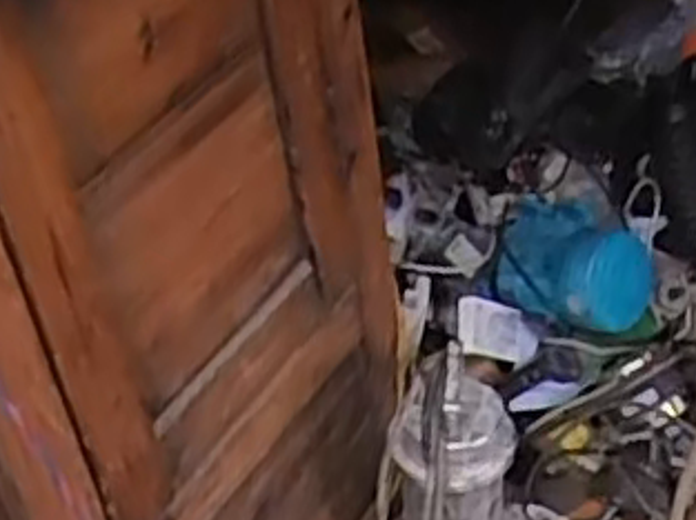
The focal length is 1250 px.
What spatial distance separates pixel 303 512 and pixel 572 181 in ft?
2.29

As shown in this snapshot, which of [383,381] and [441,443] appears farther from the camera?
[383,381]

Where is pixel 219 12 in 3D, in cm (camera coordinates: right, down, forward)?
(-12.0, -23.2, 121.2)

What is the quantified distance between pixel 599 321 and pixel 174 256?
2.463 feet

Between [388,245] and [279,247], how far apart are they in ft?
1.09

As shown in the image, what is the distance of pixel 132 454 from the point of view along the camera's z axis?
119.2cm

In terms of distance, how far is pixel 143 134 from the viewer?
1144 millimetres

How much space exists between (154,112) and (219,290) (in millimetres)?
208

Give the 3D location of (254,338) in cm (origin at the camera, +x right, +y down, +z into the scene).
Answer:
(-9.9, 8.5, 134.1)

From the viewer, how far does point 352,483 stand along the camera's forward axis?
164.3 cm

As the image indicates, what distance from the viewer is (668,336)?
185.5cm

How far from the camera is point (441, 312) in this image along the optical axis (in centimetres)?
193.0

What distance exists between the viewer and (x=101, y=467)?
1151 millimetres

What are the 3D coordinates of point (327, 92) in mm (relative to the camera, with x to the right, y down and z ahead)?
(-21, -185, 1407)

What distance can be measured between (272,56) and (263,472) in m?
0.47

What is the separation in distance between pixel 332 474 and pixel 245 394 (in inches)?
12.47

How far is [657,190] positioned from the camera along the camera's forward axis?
6.315 ft

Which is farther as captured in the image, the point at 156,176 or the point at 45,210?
the point at 156,176

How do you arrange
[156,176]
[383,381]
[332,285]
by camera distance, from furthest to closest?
1. [383,381]
2. [332,285]
3. [156,176]

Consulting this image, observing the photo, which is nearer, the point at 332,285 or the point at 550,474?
the point at 332,285

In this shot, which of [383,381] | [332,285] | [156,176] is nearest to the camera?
[156,176]

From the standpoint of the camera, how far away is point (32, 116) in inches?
39.76

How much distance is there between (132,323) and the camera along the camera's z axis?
1166mm
